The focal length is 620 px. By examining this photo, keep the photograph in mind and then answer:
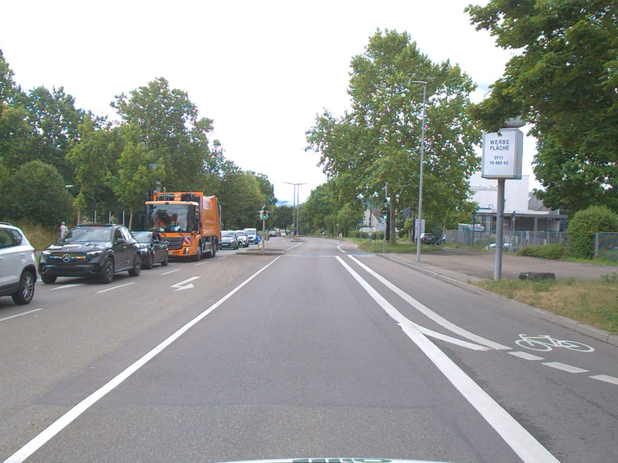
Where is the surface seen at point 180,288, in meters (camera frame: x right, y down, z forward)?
(-3.35, 1.40, 16.25)

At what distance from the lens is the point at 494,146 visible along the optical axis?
58.9 ft

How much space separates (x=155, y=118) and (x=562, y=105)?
56709 mm

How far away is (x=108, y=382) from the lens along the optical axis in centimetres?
604

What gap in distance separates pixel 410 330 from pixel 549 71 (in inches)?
208

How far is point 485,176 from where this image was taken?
1809 cm

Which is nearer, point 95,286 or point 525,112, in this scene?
point 525,112

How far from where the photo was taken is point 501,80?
12.3 metres

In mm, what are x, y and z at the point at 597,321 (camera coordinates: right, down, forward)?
(4466, 1335, 9663)

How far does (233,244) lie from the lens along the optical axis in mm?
50489

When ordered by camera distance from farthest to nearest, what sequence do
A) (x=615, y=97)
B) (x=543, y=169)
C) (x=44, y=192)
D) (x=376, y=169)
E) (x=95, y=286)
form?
1. (x=376, y=169)
2. (x=44, y=192)
3. (x=543, y=169)
4. (x=95, y=286)
5. (x=615, y=97)

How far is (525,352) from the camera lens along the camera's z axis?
7.85m

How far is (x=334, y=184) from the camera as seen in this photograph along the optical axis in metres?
52.3

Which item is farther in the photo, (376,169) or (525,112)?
(376,169)

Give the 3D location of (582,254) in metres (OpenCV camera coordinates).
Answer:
(15.42, 1.23, 35.14)

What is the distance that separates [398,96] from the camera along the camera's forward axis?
47.2m

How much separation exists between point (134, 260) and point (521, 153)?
12400mm

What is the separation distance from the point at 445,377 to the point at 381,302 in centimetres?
660

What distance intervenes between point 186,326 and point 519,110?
770 centimetres

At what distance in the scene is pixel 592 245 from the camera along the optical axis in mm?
34707

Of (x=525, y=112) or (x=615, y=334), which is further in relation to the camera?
(x=525, y=112)

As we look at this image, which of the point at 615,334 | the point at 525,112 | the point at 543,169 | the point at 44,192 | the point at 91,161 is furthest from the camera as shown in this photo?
the point at 44,192

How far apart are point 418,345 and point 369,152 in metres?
41.4
